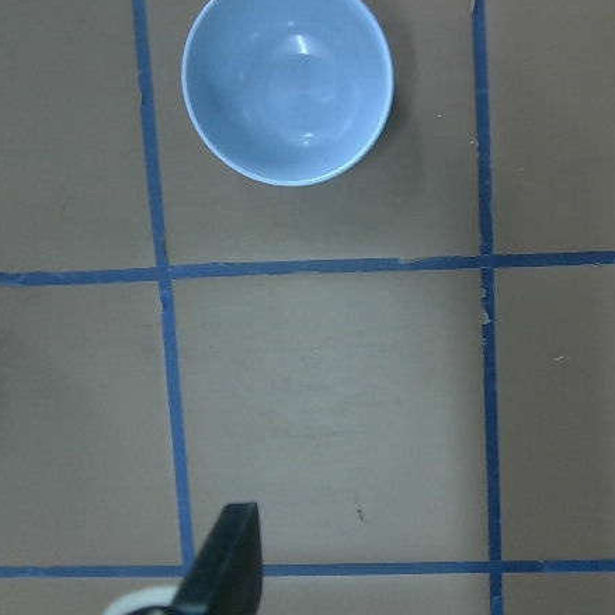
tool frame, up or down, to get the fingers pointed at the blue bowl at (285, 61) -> Up
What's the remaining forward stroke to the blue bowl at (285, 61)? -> 31.6 cm
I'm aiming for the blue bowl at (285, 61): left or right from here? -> Left
